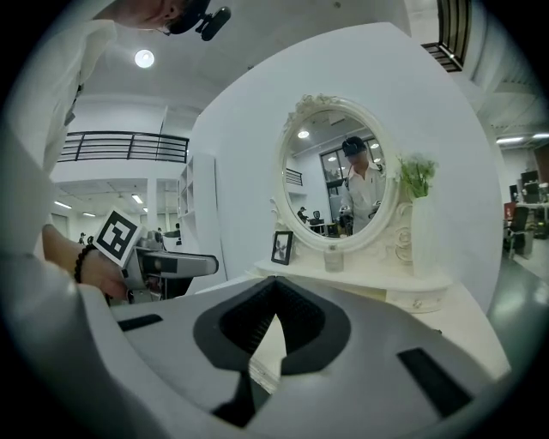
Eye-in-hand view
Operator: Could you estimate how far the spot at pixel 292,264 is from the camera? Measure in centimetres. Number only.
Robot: 56.0
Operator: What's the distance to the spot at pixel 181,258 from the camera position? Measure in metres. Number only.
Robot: 0.145
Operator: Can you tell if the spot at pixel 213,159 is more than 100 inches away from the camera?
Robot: No.
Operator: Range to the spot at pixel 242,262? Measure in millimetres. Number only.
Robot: 1066
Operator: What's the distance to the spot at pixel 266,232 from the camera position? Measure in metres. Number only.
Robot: 0.796
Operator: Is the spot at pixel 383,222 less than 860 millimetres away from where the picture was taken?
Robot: Yes.
